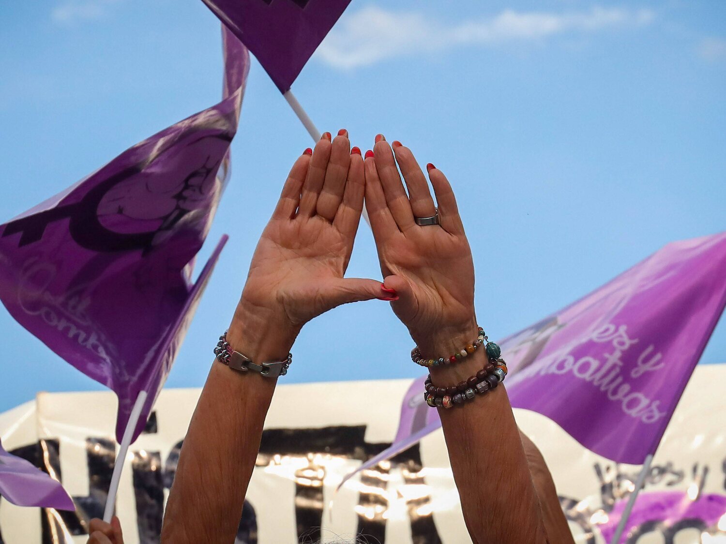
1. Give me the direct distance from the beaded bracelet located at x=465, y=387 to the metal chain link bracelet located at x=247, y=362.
7.2 in
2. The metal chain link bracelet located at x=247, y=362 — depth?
37.1 in
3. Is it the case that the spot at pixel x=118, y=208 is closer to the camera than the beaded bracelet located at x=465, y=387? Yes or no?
no
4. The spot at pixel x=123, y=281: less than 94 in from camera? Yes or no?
yes
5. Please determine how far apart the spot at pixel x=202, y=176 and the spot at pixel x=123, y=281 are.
5.7 in
